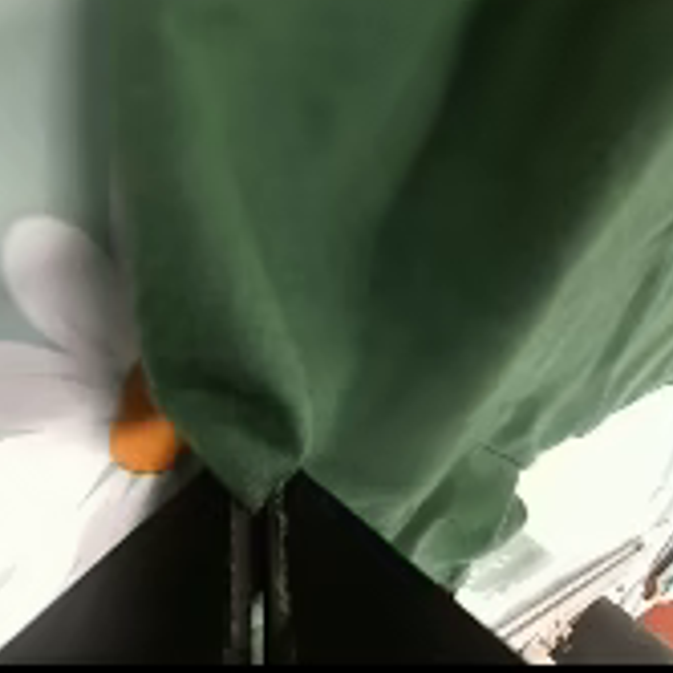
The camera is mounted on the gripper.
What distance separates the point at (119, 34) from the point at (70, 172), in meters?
My estimate is 0.020 meters.
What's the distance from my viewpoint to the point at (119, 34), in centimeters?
Estimated at 12.3 centimeters.
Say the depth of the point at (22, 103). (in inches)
Depth: 4.7 inches.
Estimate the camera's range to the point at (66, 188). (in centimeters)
That's 13.1 centimeters.
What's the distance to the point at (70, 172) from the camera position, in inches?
Somewhere near 5.1 inches.
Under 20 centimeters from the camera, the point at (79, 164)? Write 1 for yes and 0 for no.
1
